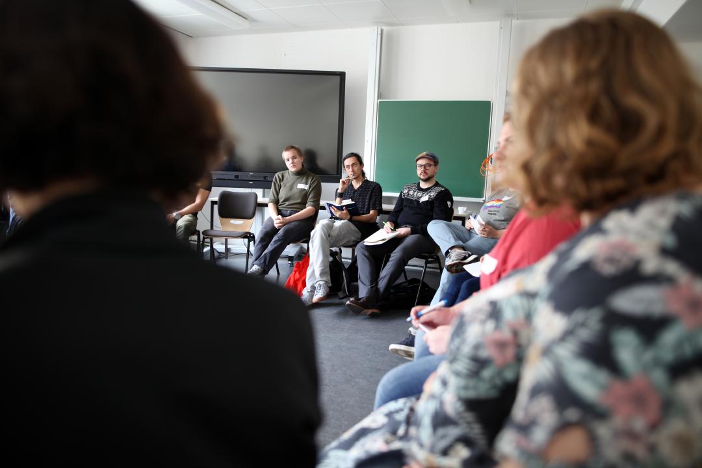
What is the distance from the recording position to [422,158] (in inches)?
156

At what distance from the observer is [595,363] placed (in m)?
0.47

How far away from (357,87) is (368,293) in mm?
2941

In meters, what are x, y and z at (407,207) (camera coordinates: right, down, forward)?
(0.50, -0.24, 4.06)

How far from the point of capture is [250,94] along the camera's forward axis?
5.54 meters

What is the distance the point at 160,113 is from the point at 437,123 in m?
4.87

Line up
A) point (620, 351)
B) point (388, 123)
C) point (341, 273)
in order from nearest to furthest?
point (620, 351)
point (341, 273)
point (388, 123)

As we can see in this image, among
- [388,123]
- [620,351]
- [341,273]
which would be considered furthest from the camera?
[388,123]

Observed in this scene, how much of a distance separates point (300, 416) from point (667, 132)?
549 millimetres

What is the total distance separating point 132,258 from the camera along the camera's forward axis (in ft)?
1.47

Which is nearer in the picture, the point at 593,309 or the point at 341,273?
the point at 593,309

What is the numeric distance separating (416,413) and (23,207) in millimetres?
620

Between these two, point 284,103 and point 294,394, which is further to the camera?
point 284,103

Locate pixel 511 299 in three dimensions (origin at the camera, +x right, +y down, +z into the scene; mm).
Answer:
(212, 86, 610)

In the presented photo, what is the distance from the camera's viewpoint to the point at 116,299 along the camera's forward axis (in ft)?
1.38

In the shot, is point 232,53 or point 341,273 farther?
point 232,53

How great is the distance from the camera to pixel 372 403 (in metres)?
2.13

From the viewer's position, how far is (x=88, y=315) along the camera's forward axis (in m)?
0.41

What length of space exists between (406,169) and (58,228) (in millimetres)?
4938

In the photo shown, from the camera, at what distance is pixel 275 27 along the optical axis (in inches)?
222

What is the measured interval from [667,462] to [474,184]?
15.6 feet

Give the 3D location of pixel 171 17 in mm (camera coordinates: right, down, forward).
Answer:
(-2111, -2548, 5438)

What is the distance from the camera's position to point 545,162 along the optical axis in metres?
0.61
